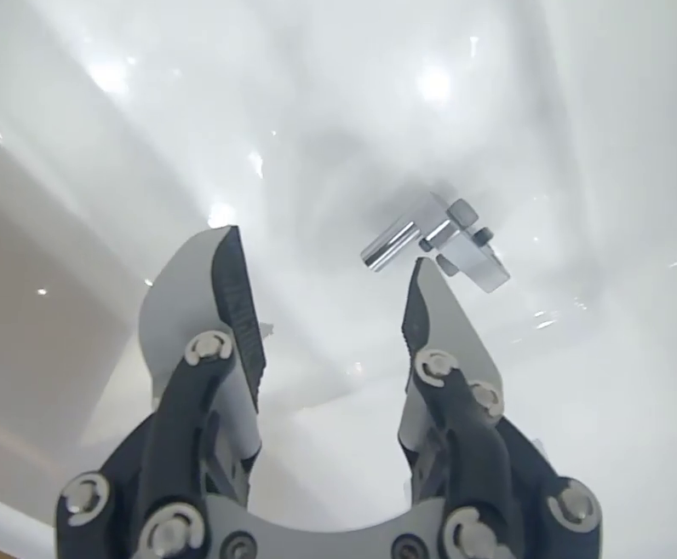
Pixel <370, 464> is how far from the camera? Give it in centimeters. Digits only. 27.3
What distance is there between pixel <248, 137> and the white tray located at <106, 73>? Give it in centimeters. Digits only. 4.9
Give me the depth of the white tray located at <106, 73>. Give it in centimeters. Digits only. 12.0
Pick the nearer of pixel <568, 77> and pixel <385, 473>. pixel <568, 77>
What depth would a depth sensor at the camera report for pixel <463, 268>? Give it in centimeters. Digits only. 15.1
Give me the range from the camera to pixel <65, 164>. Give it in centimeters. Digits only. 13.6
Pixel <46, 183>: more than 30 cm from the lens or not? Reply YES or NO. NO
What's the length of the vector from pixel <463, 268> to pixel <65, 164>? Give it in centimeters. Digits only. 14.9
